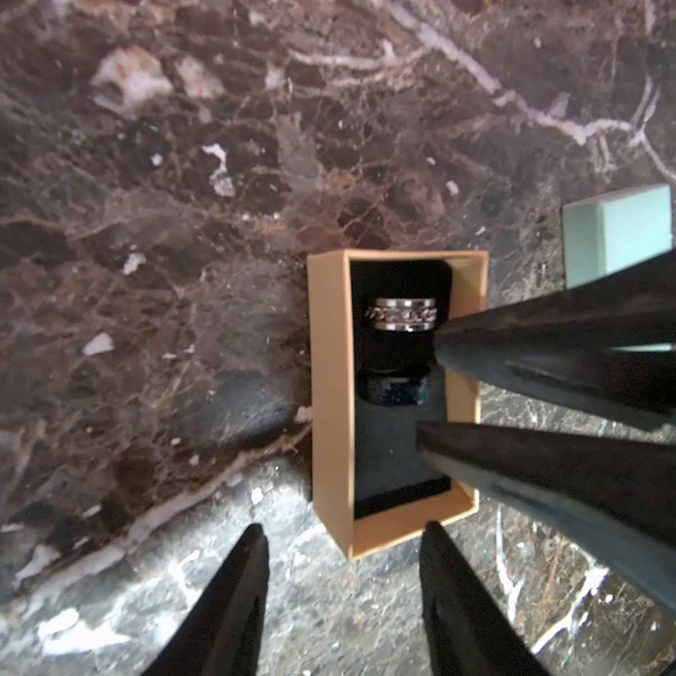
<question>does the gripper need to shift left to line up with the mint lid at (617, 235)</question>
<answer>no</answer>
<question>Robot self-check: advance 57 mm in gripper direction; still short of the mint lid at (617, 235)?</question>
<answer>yes</answer>
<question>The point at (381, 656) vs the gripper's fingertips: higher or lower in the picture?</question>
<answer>lower</answer>
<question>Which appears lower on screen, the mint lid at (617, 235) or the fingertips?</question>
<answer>the fingertips</answer>
